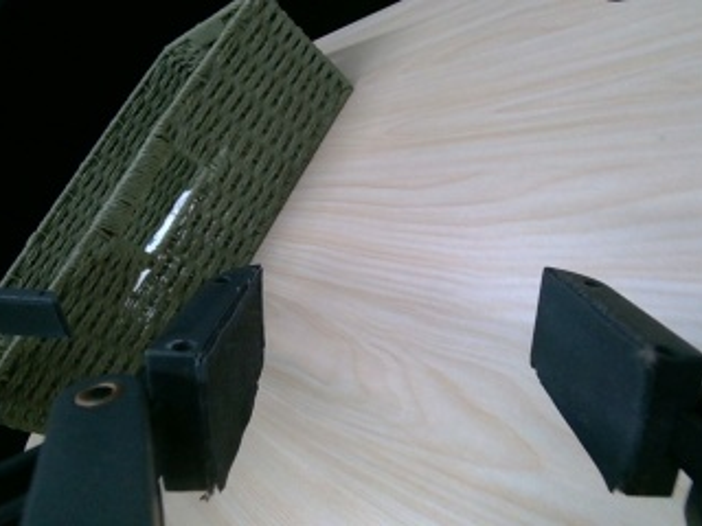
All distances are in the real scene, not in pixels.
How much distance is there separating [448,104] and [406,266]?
0.132 meters

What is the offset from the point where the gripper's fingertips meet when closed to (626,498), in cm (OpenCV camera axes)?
(7.9, 7.0, 4.0)

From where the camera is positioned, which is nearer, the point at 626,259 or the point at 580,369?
the point at 580,369

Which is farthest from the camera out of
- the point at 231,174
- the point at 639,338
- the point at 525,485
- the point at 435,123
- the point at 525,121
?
the point at 231,174

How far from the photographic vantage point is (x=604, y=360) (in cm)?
7.6

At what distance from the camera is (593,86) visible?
0.829 ft

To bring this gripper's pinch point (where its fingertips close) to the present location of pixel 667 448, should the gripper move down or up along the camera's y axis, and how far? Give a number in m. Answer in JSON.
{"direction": "down", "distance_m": 0.020}

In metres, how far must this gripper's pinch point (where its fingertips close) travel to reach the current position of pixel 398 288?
0.165

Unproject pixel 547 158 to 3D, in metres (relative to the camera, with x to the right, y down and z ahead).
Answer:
(0.103, -0.055, 0.249)

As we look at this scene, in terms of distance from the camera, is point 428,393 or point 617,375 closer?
point 617,375

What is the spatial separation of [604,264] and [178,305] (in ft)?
1.005

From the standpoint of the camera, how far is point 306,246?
366 millimetres

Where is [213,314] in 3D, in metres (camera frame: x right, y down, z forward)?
(-0.022, 0.008, 0.078)

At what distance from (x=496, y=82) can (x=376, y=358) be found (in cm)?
19.6

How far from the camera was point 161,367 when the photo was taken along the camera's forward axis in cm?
6.7

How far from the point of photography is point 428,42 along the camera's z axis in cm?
40.1

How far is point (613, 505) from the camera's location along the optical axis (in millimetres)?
156

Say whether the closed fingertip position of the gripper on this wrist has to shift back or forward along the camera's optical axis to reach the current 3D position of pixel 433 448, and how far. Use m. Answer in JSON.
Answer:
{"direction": "forward", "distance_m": 0.099}

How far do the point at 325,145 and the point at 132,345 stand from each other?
23.2 centimetres

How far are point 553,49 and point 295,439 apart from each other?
279mm

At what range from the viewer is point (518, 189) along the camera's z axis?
0.827 feet

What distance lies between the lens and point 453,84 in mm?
344

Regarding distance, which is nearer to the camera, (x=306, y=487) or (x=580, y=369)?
(x=580, y=369)

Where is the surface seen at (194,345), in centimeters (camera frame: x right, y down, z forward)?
(-2.3, 1.2, 6.9)

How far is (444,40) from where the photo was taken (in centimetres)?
38.3

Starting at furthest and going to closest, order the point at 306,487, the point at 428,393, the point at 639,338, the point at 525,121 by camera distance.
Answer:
the point at 525,121 > the point at 306,487 > the point at 428,393 > the point at 639,338

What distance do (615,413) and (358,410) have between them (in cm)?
19.0
